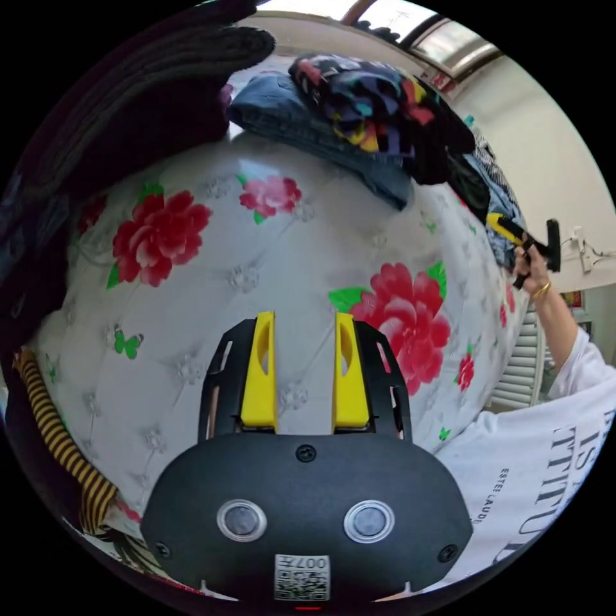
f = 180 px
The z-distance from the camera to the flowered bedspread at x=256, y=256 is 0.187 m.
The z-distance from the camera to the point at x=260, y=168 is 0.199 m.
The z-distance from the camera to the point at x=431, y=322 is 0.244 m.
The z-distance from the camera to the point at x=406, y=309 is 0.232 m.
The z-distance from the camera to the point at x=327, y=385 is 0.192 m.
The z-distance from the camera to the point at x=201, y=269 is 0.170 m.
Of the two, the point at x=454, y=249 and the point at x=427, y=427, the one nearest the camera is the point at x=427, y=427.
